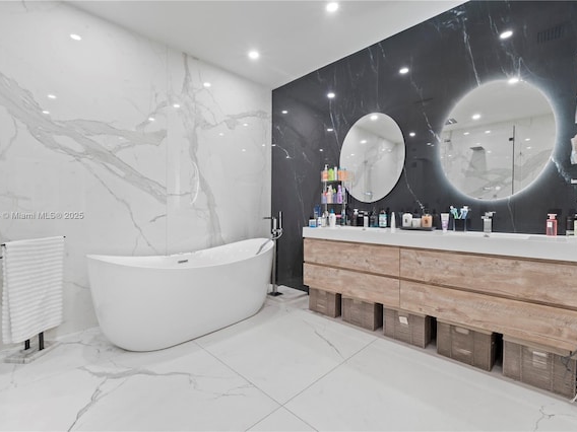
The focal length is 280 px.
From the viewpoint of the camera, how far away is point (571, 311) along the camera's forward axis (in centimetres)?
154

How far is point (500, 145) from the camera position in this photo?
217cm

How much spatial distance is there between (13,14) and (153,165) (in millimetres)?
1390

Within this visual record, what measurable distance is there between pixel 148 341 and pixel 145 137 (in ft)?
5.96

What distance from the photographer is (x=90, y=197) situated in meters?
2.32

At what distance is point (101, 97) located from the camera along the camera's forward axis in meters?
2.37

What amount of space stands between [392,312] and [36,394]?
2.38m

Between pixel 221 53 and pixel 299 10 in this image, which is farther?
pixel 221 53

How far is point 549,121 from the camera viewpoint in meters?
1.97

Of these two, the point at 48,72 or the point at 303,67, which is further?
the point at 303,67

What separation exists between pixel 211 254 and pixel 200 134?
133 centimetres

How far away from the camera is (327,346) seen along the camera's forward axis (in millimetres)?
2152

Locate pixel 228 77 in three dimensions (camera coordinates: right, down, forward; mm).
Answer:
(-730, -1661, 3327)

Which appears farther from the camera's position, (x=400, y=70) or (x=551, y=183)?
(x=400, y=70)

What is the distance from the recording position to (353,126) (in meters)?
3.03

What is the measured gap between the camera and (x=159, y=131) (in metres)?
2.73

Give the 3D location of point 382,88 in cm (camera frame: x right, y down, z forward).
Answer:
(91, -125, 278)

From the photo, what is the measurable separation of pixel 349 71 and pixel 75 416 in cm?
350

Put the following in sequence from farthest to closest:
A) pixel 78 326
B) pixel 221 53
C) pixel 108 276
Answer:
pixel 221 53 → pixel 78 326 → pixel 108 276

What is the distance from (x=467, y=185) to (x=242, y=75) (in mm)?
2744

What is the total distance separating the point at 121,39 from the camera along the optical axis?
2491 mm

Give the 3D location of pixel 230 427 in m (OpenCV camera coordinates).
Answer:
(-0.28, 1.01, 1.33)

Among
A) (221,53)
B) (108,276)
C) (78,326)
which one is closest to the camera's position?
(108,276)
